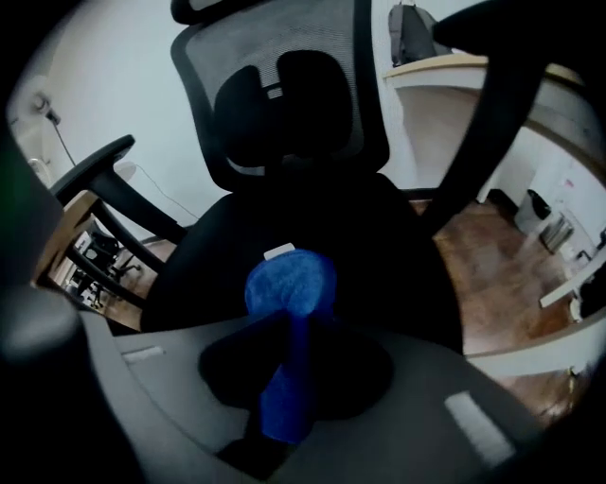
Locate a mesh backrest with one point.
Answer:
(256, 49)

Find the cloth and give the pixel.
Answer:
(289, 294)

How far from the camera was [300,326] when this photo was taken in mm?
97

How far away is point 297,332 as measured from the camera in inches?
3.81

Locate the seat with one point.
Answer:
[360,237]
